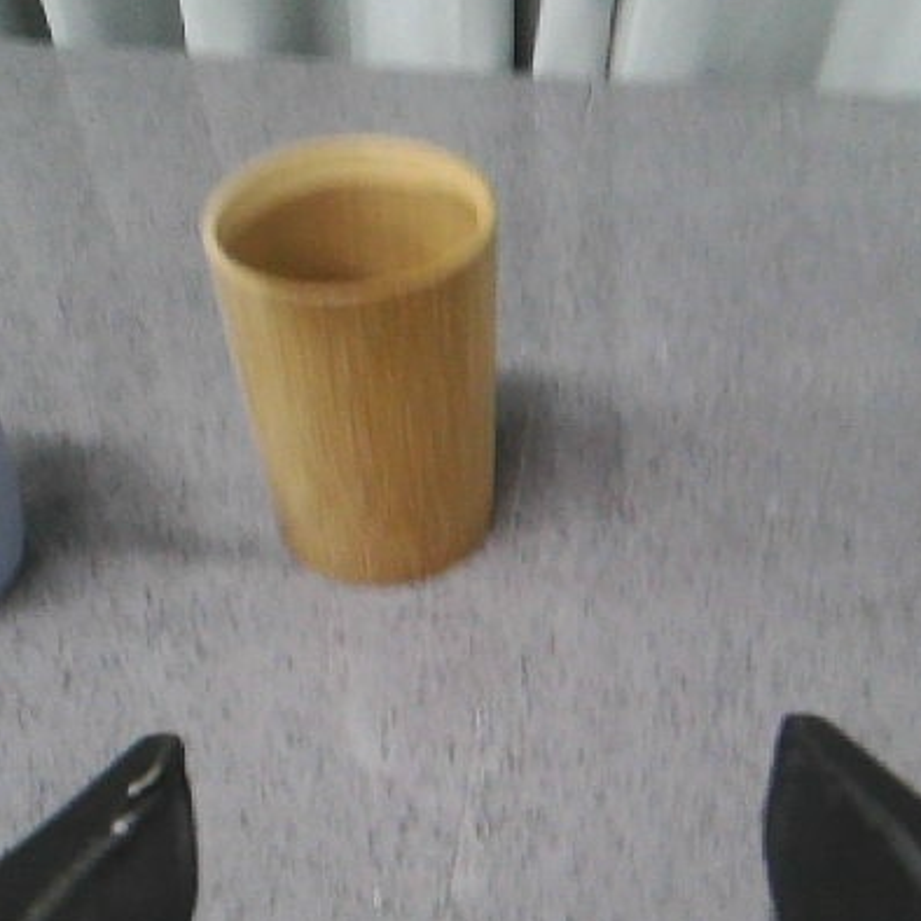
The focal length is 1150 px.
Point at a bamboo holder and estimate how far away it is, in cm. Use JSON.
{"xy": [351, 244], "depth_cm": 36.2}
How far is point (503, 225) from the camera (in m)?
0.540
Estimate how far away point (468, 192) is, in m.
0.334
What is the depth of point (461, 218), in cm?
34.3
